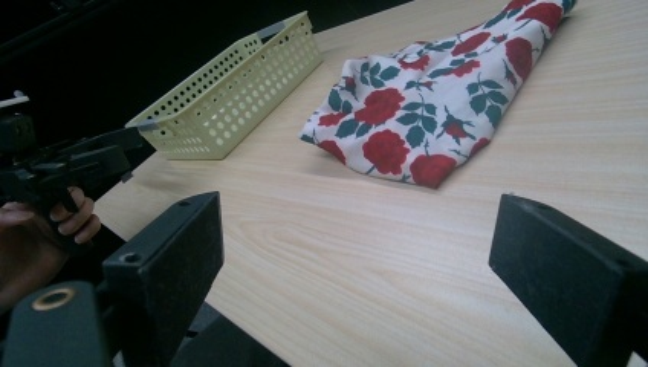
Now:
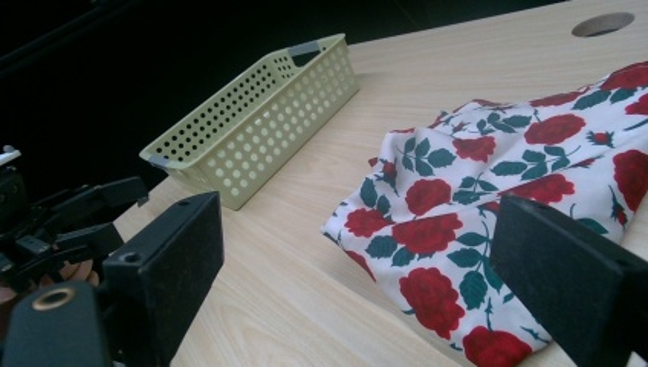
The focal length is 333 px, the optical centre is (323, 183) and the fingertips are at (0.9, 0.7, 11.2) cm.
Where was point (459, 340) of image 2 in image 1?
[407, 168]
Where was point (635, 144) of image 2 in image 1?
[520, 34]
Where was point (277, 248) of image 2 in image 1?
[262, 171]
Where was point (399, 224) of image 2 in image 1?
[359, 110]
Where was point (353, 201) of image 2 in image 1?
[323, 109]
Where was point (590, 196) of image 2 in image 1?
[490, 66]
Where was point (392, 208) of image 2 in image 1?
[353, 109]
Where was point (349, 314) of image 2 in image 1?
[325, 189]
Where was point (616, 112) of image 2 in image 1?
[510, 22]
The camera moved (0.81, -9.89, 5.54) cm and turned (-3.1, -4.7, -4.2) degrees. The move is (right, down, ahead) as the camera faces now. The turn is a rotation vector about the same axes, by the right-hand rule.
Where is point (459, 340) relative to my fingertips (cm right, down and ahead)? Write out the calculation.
Match in image 1: (407, 168)
Lens distortion: small
Without the rotation = (407, 168) rotated by (3.1, 4.7, 4.2) degrees = (439, 157)
Parallax in y = 157 - 340 = -183 px
Pixels from centre = 157 - 183 = -26 px
Depth = (focal length · move down - pixels from centre · move ahead) / parallax = (333 · (-9.89) - (-26) · 5.54) / (-183) = (-3293.37 - (-144.04)) / (-183) = -3149.33 / (-183) = 17.2 cm
Right of the camera = (x - centre x) · depth / focal length = (459 - 323) · 17.2 / 333 = 7.0 cm
Down from the camera = (y - centre y) · depth / focal length = (340 - 183) · 17.2 / 333 = 8.1 cm
From the fingertips = (right, down, depth) - fingertips = (7.0, 8.1, 17.2) - (0.9, 0.7, 11.2) = (6.1, 7.4, 6.0) cm
Between the fingers? no
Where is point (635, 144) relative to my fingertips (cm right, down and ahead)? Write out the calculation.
Match in image 1: (520, 34)
Lens distortion: small
Without the rotation = (520, 34) rotated by (3.1, 4.7, 4.2) degrees = (577, 20)
Parallax in y = 20 - 144 = -124 px
Pixels from centre = 20 - 183 = -163 px
Depth = (focal length · move down - pixels from centre · move ahead) / parallax = (333 · (-9.89) - (-163) · 5.54) / (-124) = (-3293.37 - (-903.02)) / (-124) = -2390.35 / (-124) = 19.3 cm
Right of the camera = (x - centre x) · depth / focal length = (635 - 323) · 19.3 / 333 = 18.1 cm
Down from the camera = (y - centre y) · depth / focal length = (144 - 183) · 19.3 / 333 = -2.3 cm
From the fingertips = (right, down, depth) - fingertips = (18.1, -2.3, 19.3) - (0.9, 0.7, 11.2) = (17.2, -3.0, 8.1) cm
Between the fingers? no
